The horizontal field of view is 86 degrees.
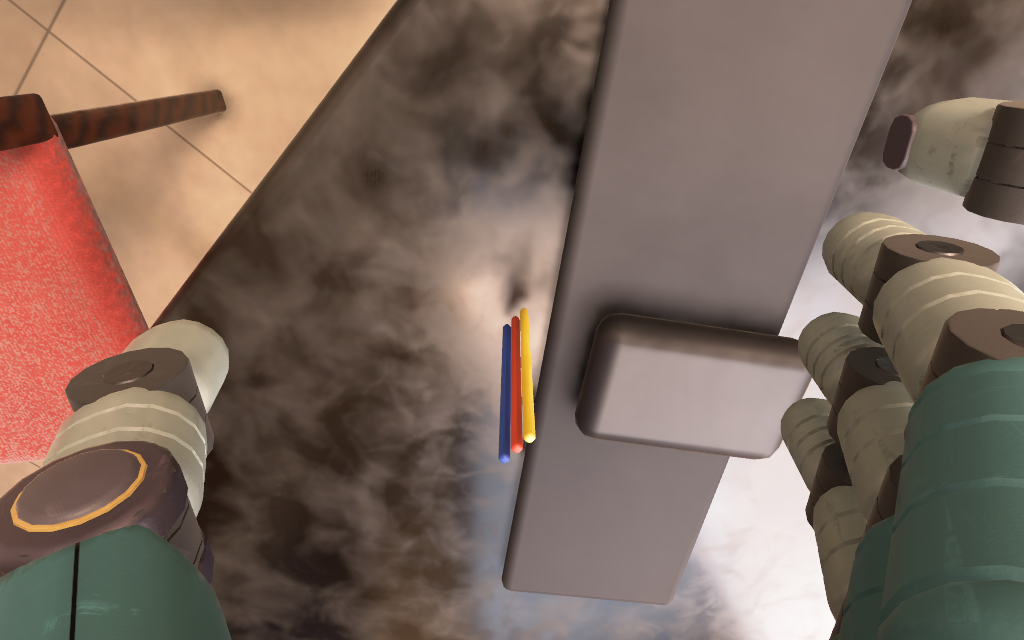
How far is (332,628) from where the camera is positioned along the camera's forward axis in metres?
0.516

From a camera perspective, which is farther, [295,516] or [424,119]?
[295,516]

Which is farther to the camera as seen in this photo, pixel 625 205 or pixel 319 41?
pixel 319 41

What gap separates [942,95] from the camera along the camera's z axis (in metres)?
0.309

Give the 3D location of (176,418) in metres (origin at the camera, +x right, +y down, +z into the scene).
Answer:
(-0.091, 0.027, 0.150)

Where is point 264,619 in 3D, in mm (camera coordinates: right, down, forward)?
(-228, 276, 511)

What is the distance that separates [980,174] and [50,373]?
94.7cm

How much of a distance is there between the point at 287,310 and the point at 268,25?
85.1 cm

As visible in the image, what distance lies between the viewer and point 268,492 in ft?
1.447

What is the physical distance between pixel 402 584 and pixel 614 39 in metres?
0.454

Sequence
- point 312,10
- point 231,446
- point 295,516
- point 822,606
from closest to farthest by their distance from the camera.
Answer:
1. point 231,446
2. point 295,516
3. point 822,606
4. point 312,10

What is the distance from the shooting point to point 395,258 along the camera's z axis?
35.3cm

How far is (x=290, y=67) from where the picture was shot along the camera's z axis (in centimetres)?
101.4

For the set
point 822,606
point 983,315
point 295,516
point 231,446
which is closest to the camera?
point 983,315

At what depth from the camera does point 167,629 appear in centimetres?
9.2

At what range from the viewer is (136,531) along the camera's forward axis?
108 millimetres

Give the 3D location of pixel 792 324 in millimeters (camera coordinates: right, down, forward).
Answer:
(189, 3, 373)

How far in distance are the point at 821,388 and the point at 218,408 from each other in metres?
0.388

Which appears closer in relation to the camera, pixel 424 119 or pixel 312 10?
pixel 424 119

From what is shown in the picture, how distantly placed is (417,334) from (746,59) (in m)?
0.252

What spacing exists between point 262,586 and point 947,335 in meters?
0.543

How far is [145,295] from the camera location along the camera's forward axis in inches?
47.97

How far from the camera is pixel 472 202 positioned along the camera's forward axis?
1.104ft
